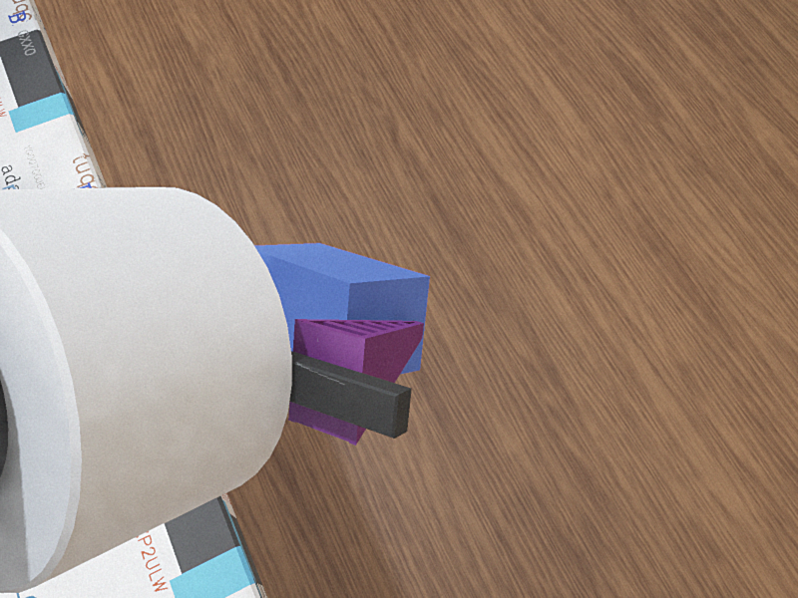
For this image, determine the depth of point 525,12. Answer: Maybe 1386 millimetres.
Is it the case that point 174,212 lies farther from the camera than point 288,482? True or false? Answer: false
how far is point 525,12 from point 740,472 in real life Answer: About 906 millimetres.
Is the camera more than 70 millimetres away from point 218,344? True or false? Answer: true
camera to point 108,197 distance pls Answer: It's 148 millimetres away.
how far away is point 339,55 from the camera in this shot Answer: The depth is 1335 millimetres.
